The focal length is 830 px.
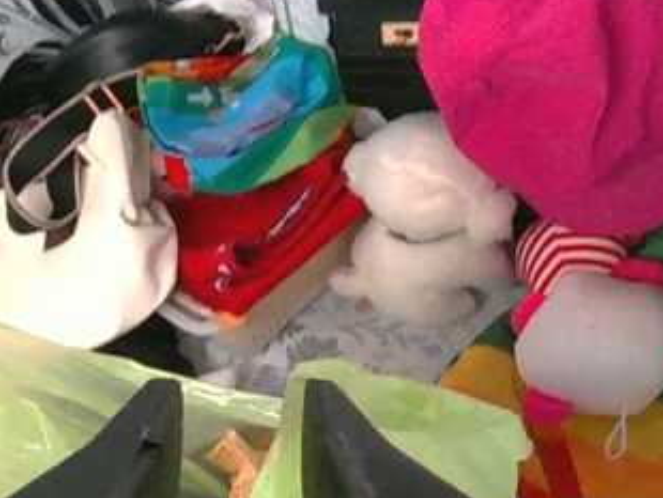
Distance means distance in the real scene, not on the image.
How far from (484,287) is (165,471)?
718mm

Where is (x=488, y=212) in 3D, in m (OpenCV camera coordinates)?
(0.130, -0.030, 0.717)

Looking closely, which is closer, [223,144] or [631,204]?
[631,204]

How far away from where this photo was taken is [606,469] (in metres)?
0.632

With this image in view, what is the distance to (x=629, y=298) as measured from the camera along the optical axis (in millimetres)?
661

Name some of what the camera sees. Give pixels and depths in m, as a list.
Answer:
- cream tote (58,255): 0.835 m

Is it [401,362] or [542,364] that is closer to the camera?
[542,364]

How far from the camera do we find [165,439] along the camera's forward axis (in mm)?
117

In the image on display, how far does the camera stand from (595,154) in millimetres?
553

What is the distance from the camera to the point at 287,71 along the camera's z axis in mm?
854

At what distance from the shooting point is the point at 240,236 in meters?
0.807

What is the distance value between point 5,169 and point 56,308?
147 millimetres

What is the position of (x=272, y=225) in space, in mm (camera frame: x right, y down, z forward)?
(-57, -22, 796)

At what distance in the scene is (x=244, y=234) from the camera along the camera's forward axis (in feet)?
2.646

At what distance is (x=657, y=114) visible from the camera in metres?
0.548

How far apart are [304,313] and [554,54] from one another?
1.454 feet

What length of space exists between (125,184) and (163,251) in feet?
0.233

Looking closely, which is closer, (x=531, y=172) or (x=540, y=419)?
(x=531, y=172)
